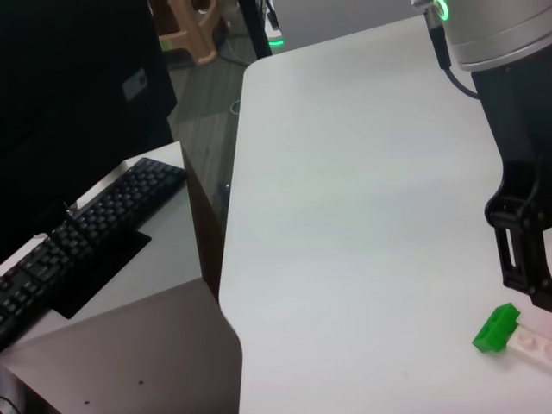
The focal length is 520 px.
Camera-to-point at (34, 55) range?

62.2 centimeters

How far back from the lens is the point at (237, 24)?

249.2 centimeters

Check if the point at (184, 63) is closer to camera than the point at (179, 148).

no

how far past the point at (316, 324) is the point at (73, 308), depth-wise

36.4 centimeters

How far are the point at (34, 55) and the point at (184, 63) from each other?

185.9 centimeters

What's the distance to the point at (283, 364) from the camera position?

36.1 centimeters

